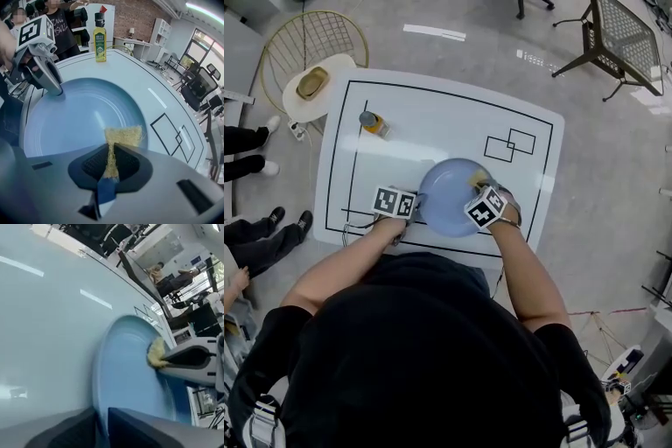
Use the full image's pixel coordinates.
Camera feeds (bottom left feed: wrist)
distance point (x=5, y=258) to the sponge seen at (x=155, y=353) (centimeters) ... 28
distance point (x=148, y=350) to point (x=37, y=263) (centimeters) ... 24
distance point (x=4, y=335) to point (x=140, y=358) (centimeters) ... 18
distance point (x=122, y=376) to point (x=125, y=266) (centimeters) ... 140
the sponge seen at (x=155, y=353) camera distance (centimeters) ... 24
